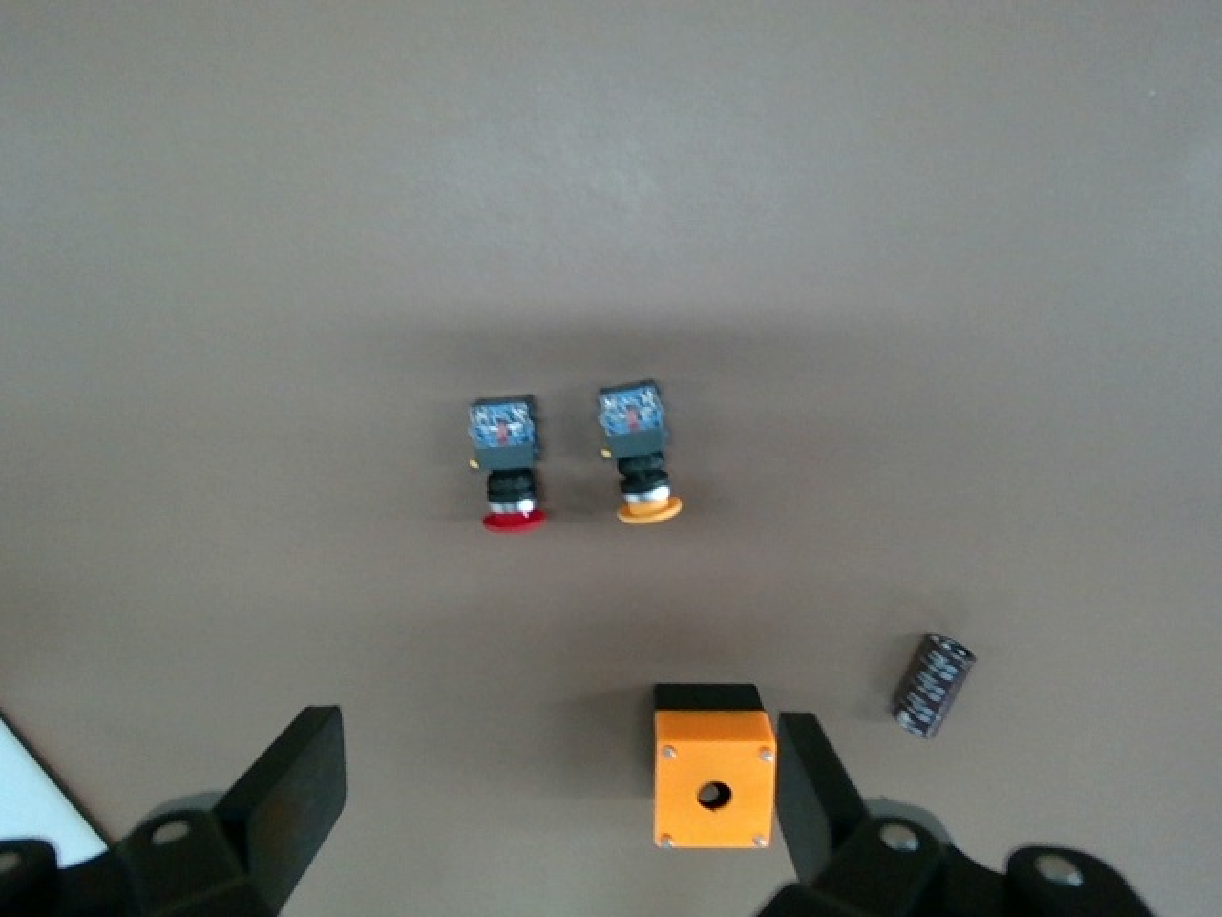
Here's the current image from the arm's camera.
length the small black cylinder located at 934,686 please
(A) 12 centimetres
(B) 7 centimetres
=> B
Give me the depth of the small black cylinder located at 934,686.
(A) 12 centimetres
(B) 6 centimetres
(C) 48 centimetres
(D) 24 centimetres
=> C
